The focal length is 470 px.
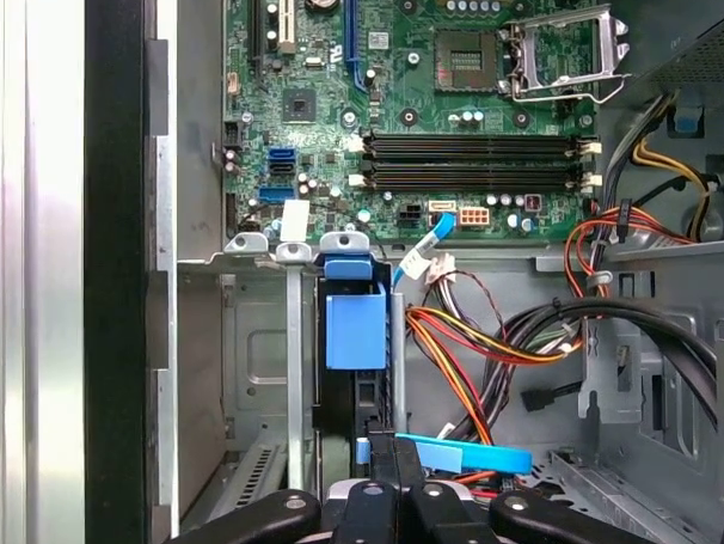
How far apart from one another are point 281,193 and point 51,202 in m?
0.161

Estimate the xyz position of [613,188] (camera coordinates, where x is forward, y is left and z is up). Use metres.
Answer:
(0.306, -0.164, 0.055)

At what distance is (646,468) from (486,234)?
16.6 cm

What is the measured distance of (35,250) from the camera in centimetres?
32.0

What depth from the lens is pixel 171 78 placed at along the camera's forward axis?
0.157 metres

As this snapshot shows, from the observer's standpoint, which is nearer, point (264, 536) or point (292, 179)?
point (264, 536)

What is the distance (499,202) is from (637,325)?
0.109 metres

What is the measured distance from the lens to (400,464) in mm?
135

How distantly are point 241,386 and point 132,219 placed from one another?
0.632 ft

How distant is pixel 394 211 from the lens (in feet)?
1.013

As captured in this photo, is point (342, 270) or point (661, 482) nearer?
point (342, 270)

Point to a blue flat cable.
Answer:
[483, 458]

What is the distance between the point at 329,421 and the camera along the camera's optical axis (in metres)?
0.170

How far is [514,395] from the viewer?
326mm

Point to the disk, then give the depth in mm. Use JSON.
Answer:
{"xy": [354, 330], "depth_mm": 167}

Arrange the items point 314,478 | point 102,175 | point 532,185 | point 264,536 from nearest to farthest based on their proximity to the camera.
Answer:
point 264,536
point 102,175
point 314,478
point 532,185

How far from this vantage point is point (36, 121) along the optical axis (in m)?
0.322

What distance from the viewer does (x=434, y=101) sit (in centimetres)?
31.3

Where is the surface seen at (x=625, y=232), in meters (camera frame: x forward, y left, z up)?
(0.275, -0.155, 0.023)
